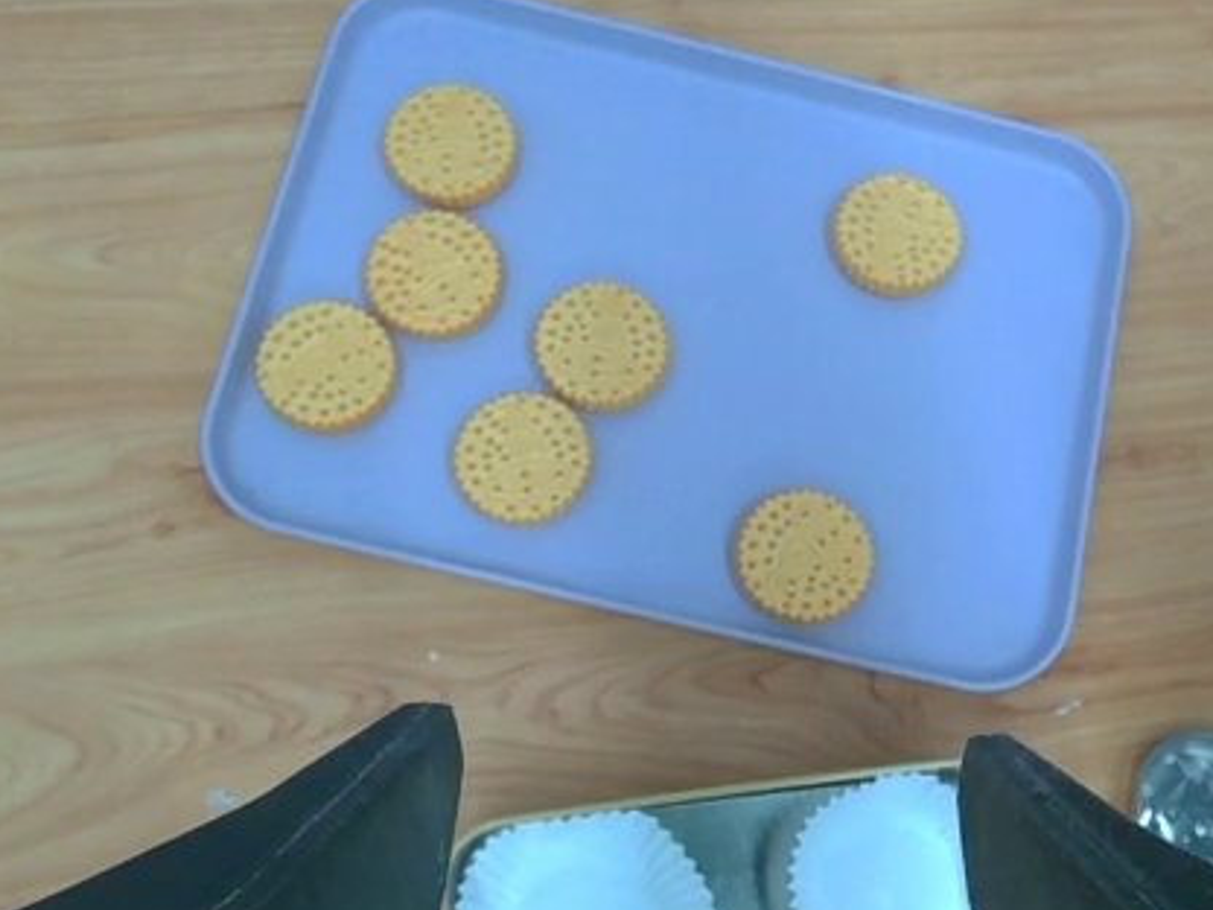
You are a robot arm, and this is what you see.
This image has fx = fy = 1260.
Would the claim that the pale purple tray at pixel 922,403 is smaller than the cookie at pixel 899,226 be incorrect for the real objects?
Yes.
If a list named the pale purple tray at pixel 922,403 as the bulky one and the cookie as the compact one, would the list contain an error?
No.
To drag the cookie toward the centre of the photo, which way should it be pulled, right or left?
Left.
